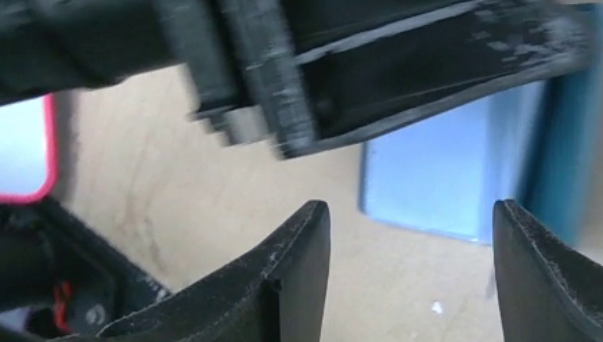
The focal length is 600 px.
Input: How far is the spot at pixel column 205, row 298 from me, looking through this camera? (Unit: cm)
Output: 9.2 cm
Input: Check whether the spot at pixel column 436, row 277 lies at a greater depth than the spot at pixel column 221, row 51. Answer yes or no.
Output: yes
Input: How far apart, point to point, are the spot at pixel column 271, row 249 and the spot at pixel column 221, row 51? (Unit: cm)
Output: 5.5 cm
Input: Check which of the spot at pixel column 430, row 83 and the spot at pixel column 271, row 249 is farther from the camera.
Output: the spot at pixel column 430, row 83
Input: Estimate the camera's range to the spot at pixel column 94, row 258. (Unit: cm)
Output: 48.1 cm
